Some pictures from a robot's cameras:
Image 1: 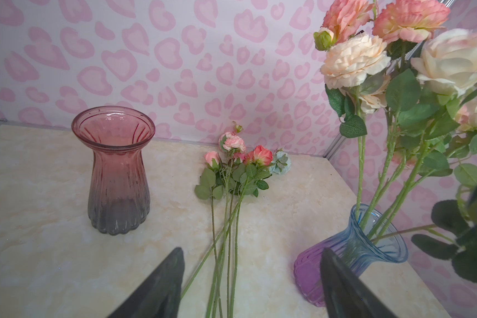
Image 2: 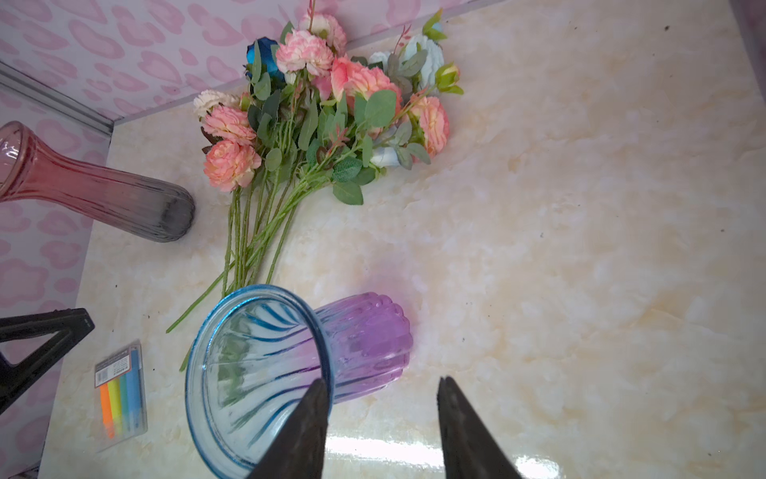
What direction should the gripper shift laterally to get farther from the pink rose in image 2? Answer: right
